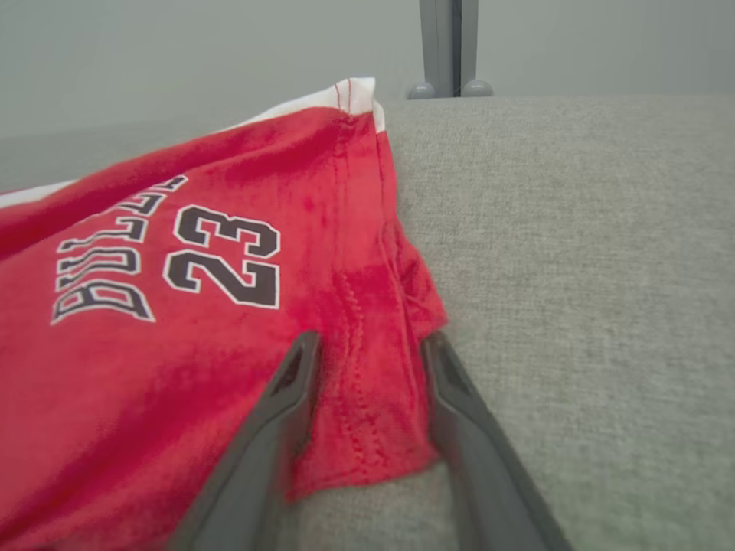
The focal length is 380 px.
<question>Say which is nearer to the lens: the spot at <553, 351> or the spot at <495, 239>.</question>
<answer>spot at <553, 351></answer>
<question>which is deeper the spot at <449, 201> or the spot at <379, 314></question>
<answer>spot at <449, 201></answer>
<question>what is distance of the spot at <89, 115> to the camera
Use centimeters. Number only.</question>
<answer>72.7</answer>
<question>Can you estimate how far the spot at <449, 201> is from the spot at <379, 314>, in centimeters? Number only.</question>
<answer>5.7</answer>
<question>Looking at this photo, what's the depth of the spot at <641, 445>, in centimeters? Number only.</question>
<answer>7.3</answer>
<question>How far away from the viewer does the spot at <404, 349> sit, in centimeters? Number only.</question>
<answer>9.5</answer>
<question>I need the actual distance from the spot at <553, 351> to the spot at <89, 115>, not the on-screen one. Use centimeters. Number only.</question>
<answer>91.8</answer>
